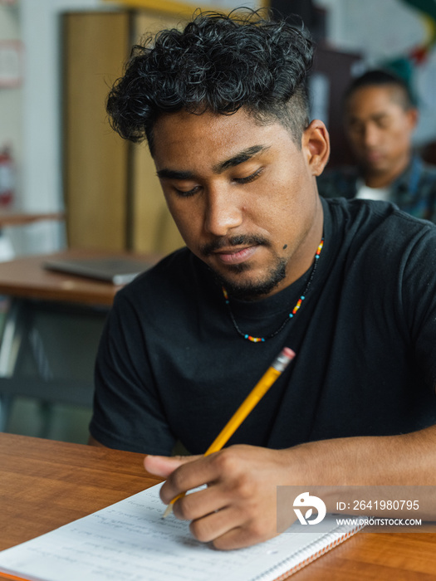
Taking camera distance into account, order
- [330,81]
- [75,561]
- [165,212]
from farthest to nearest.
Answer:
[330,81] → [165,212] → [75,561]

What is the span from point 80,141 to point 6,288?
2604 millimetres

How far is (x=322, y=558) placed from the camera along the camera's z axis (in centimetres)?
66

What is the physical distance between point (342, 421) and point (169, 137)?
0.45m

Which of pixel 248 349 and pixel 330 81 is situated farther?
pixel 330 81

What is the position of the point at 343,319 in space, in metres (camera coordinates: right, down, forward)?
(0.17, 0.04, 1.04)

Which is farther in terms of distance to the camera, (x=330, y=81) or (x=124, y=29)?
(x=330, y=81)

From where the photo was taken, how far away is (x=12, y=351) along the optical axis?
2.64m

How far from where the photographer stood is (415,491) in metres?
0.74

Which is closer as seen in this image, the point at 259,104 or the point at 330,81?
the point at 259,104

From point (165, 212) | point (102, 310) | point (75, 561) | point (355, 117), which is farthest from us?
point (165, 212)

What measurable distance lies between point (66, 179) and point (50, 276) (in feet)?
8.33

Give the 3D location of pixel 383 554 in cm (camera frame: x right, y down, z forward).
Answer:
(15, 23, 66)

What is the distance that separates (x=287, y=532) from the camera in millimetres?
704

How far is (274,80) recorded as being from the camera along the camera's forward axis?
1006mm

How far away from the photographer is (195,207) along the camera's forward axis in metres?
0.99

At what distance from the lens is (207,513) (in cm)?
66

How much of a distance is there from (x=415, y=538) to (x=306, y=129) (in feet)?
2.00

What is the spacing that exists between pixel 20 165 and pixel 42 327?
2091mm

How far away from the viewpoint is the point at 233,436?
1108 millimetres

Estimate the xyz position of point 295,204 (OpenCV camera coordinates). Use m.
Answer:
(0.11, -0.12, 1.02)

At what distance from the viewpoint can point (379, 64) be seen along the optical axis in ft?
20.8

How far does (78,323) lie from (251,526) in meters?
1.89
